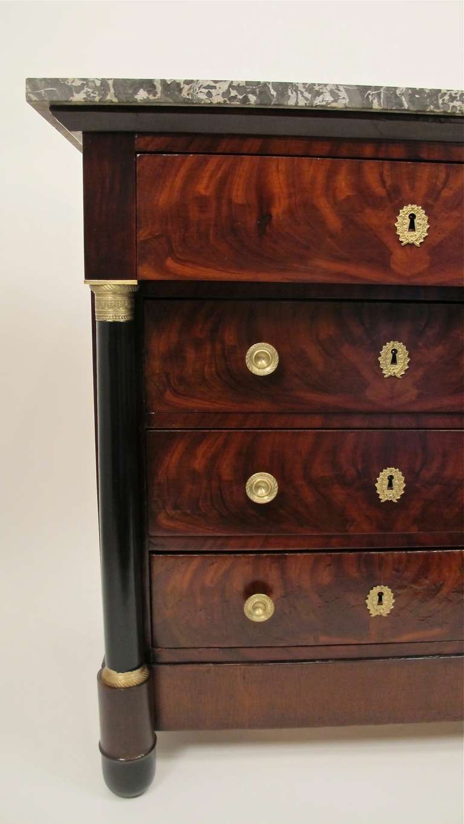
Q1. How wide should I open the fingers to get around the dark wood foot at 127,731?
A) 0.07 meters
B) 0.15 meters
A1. A

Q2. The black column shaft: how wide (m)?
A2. 0.05 meters.

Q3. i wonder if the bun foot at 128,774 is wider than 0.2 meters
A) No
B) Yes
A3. A

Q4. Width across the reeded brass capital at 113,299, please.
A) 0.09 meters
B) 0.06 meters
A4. B

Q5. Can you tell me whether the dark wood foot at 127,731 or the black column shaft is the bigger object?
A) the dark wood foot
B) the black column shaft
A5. B

